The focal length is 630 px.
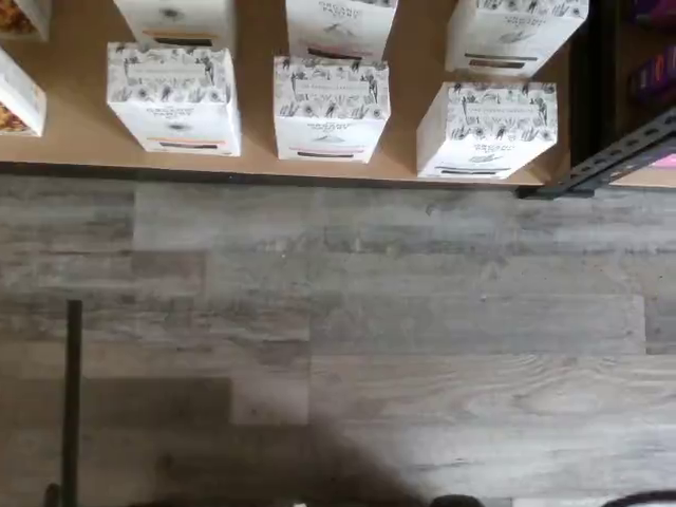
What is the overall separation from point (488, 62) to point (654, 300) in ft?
1.388

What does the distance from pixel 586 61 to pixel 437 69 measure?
0.677 feet

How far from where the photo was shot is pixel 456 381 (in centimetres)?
89.6

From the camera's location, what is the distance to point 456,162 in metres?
0.761

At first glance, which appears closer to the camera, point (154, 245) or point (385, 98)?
point (385, 98)

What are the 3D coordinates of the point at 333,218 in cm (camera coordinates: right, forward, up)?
(-2.0, 90.7, 6.7)

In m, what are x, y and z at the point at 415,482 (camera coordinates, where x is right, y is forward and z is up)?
(0.094, 0.876, -0.297)

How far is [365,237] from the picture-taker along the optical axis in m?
0.908

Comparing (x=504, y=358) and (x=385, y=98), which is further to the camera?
(x=504, y=358)

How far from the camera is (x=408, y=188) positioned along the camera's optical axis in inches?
36.27

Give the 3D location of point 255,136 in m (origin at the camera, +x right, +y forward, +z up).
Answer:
(-0.121, 0.838, 0.168)

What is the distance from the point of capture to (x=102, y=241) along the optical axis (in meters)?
0.877

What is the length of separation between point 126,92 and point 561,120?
562mm

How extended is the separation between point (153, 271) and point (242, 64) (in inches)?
11.97

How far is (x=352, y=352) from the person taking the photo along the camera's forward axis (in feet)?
2.910

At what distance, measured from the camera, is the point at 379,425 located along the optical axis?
2.885 ft

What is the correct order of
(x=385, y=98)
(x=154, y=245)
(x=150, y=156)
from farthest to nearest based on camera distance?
(x=154, y=245)
(x=150, y=156)
(x=385, y=98)

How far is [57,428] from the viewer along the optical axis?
845mm

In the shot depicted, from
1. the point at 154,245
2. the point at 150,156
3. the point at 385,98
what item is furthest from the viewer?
the point at 154,245

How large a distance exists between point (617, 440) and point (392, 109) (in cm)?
56.2

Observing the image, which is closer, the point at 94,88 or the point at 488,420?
the point at 94,88

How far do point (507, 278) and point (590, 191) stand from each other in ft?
0.572

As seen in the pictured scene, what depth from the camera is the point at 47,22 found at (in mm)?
819
